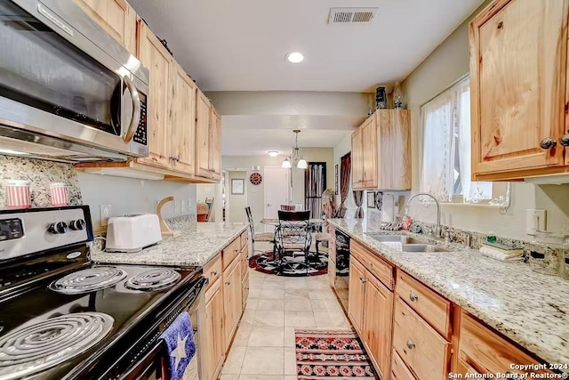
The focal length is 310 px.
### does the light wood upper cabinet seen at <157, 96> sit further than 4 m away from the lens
no

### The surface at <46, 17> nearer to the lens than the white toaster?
yes

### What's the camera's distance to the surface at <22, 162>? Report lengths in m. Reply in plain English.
1.30 m or so.

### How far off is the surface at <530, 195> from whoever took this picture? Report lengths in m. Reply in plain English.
1.50 m, roughly.

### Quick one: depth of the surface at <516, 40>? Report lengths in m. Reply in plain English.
The depth is 1.24 m.

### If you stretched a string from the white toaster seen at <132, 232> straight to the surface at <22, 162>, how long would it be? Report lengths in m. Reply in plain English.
Best guess: 0.55 m.

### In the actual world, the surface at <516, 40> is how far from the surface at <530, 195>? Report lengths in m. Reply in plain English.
Close to 0.73 m.

